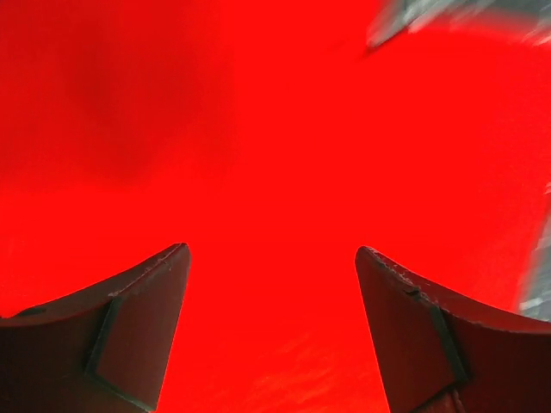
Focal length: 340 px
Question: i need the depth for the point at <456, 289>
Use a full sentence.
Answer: The camera is separated from the point at <456, 289> by 37.7 cm.

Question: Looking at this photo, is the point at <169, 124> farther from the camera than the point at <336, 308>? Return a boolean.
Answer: false

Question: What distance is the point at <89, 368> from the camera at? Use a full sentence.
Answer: The z-distance from the camera to the point at <89, 368> is 7.1 cm.

